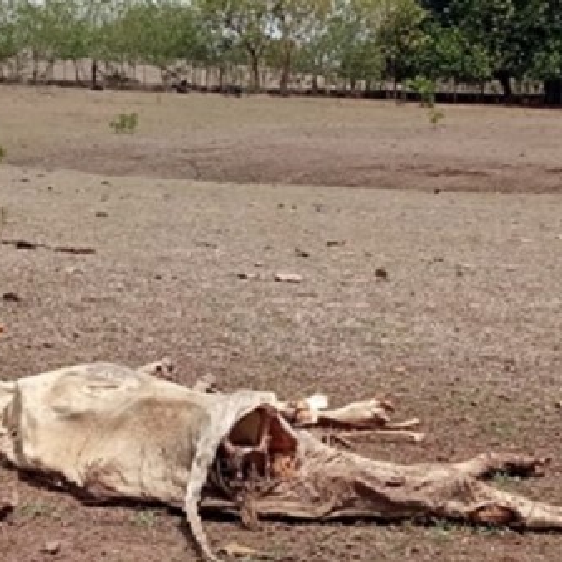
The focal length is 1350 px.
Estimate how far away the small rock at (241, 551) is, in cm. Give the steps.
Endpoints: (221, 547), (267, 558)
Physical size ≈ 15.5 cm
Size in pixels = √((267 - 221)² + (558 - 547)²) = 47 px
Distance from the camera = focal length × physical size / size in pixels = 1350 × 15.5 / 47 = 445.2 cm
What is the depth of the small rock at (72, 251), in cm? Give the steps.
Endpoints: (53, 250), (96, 251)
Physical size ≈ 36.2 cm
Size in pixels = √((96 - 53)² + (251 - 250)²) = 43 px
Distance from the camera = focal length × physical size / size in pixels = 1350 × 36.2 / 43 = 1136.5 cm
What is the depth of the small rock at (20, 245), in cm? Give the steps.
Endpoints: (2, 242), (43, 244)
Physical size ≈ 35.6 cm
Size in pixels = √((43 - 2)² + (244 - 242)²) = 41 px
Distance from the camera = focal length × physical size / size in pixels = 1350 × 35.6 / 41 = 1172.2 cm
